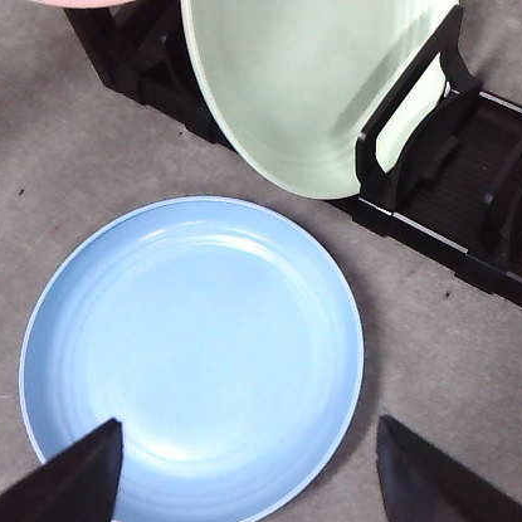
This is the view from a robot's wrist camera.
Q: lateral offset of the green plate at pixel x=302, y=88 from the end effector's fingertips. Probably 3.3 cm right.
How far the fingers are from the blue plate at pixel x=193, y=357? About 22.1 cm straight-line.
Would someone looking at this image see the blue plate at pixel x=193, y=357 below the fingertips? No.
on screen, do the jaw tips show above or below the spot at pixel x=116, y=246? In the picture, the jaw tips are below the spot at pixel x=116, y=246.
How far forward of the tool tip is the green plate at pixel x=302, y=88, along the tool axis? The green plate at pixel x=302, y=88: 25.3 cm.
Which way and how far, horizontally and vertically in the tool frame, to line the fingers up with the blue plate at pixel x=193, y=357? It's 3.3 cm left and 8.4 cm down in the gripper's frame.
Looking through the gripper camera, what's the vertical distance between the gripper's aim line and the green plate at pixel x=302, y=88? Moving 6.7 cm up aligns it.
